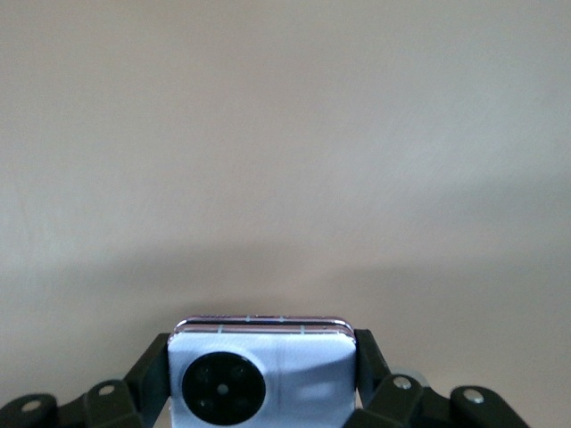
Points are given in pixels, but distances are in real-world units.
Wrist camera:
distance from pixel (119, 62) to pixel (429, 406)	30 centimetres
Euclidean distance pixel (45, 79) to pixel (78, 212)	11 centimetres
more distant of pixel (490, 409) / pixel (45, 79)	pixel (45, 79)
distance from pixel (234, 368) to pixel (490, 409)	8 centimetres
pixel (78, 212) distance to camera	27 centimetres
depth at pixel (234, 368)	13 centimetres
further back: pixel (119, 62) or pixel (429, 406)	pixel (119, 62)
